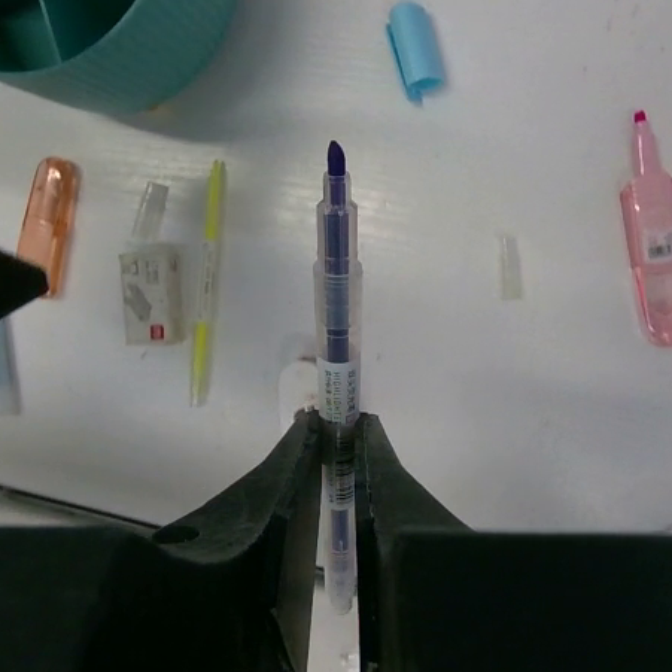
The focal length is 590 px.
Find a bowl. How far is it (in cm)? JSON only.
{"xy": [96, 52], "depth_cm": 24.7}
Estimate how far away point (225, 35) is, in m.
0.318
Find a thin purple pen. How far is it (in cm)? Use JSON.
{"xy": [338, 254], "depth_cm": 11.6}
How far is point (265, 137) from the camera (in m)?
0.326
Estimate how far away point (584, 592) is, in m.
0.031
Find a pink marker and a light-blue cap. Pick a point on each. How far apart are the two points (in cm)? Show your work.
Pink marker: pixel (657, 254), depth ≈ 29.0 cm
Light-blue cap: pixel (414, 46), depth ≈ 28.9 cm
Offset in the image plane ≈ 15.9 cm
Depth offset = 29.0 − 28.9 = 0.1 cm
Total distance = √(offset in the image plane² + depth offset²) = √(15.9² + 0.1²) = 15.9 cm
